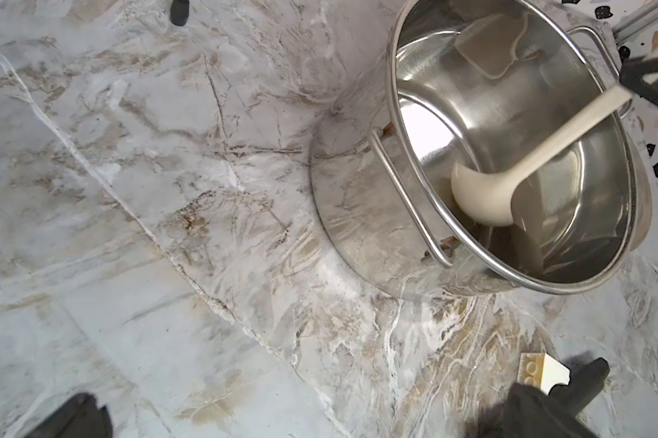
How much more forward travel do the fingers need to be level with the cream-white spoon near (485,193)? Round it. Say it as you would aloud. thirty-one centimetres
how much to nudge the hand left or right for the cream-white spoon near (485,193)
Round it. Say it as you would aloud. right eighteen centimetres
